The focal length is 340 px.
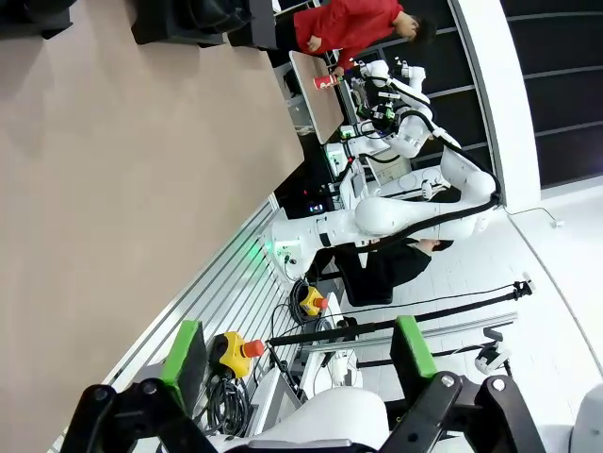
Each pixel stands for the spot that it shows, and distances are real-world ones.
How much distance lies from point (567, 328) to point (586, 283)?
0.660 meters

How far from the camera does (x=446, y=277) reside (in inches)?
143.68

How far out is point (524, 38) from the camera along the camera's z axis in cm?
323.8

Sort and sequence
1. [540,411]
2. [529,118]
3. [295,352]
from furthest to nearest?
[529,118]
[540,411]
[295,352]

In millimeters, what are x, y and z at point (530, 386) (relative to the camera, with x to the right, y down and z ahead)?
(1849, 1241, 2105)

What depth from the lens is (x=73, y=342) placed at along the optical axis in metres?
0.296

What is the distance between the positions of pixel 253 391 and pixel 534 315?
117.59 inches

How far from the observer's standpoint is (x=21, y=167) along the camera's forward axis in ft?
0.883

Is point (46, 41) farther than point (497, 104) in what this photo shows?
No

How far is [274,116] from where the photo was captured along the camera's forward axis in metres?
1.008

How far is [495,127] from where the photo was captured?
152.12 inches

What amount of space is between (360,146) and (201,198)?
5.436 ft

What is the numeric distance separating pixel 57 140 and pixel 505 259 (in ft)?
13.561

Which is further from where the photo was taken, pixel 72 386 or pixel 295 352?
pixel 295 352

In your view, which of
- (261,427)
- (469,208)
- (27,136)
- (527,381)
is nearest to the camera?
(27,136)

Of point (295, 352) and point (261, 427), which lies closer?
point (261, 427)

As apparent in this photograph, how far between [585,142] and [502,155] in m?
1.487

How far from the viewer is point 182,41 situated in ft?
1.838

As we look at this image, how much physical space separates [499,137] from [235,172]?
4371 millimetres

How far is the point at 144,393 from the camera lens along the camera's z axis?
0.094 metres

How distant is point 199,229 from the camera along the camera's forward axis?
55.5 centimetres

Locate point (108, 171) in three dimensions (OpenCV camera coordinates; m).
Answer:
(-0.251, -0.079, 0.394)

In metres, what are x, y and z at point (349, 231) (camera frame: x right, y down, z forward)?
(0.146, 0.000, 1.033)
